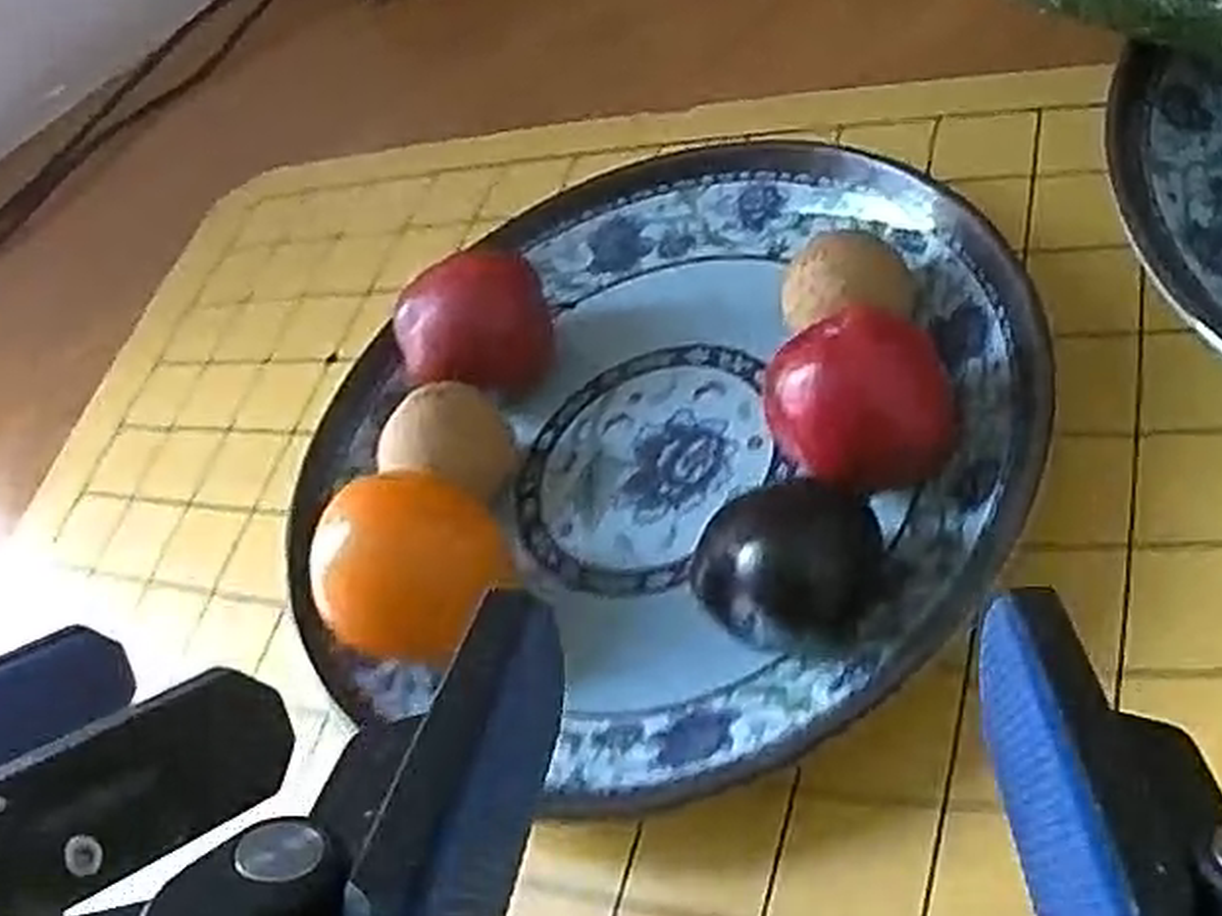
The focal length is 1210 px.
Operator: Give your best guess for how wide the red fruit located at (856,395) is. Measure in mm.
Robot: roughly 29 mm
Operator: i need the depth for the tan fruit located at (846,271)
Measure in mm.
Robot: roughly 210 mm
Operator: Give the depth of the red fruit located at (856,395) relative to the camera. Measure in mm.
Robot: roughly 186 mm
